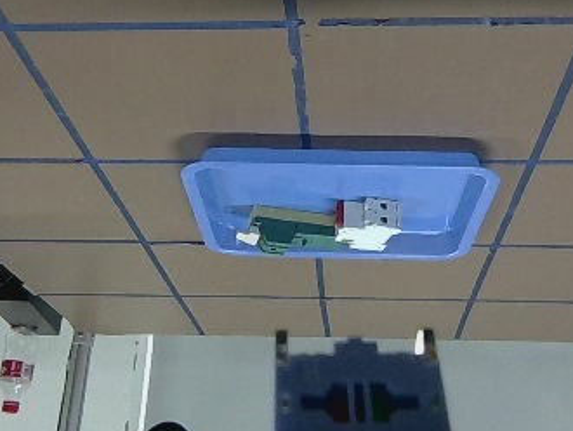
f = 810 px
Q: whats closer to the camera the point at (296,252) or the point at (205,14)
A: The point at (205,14)
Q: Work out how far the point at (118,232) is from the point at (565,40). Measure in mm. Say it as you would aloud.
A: Six hundred thirty-one millimetres
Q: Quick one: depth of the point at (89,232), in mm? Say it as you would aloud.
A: One thousand seventy-three millimetres
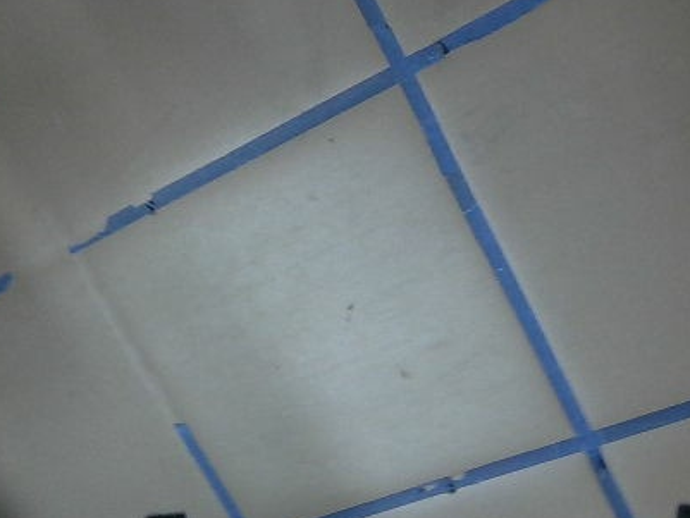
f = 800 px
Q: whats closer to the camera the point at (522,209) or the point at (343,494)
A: The point at (522,209)
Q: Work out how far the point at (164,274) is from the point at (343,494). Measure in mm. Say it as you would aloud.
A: One hundred eighty-four millimetres
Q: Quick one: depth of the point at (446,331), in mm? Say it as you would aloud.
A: Four hundred sixty-nine millimetres
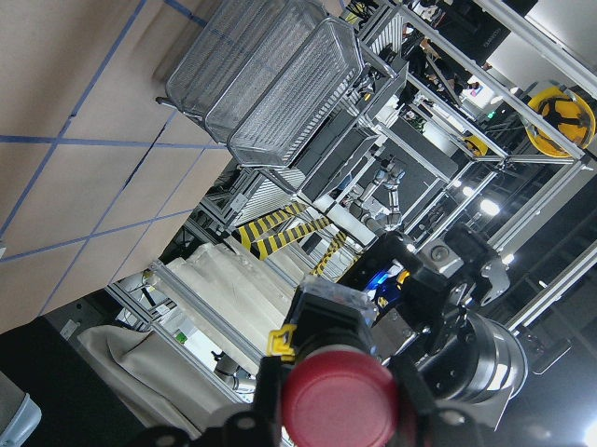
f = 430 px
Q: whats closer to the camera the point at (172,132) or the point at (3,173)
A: The point at (3,173)
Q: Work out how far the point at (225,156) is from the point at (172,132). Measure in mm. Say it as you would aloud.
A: Three hundred seventy-six millimetres
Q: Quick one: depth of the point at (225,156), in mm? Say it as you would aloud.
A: One thousand two hundred twenty-six millimetres
